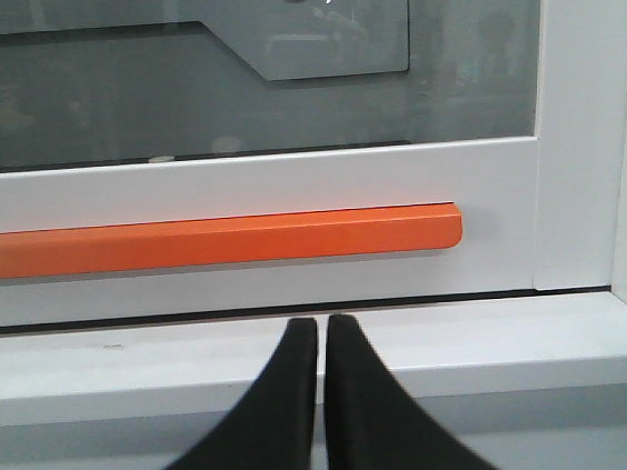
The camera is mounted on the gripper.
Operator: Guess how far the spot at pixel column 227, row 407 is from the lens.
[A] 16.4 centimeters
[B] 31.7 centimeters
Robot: [B] 31.7 centimeters
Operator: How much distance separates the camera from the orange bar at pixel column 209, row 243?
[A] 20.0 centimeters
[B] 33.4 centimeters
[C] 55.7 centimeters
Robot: [B] 33.4 centimeters
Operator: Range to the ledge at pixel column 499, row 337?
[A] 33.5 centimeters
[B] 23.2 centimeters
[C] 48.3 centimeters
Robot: [A] 33.5 centimeters
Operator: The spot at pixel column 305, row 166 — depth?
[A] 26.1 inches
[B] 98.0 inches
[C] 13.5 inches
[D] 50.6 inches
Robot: [C] 13.5 inches
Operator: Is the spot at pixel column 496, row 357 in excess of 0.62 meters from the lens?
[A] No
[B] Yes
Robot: [A] No
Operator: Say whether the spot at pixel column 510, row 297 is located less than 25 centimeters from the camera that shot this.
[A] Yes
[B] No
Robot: [B] No
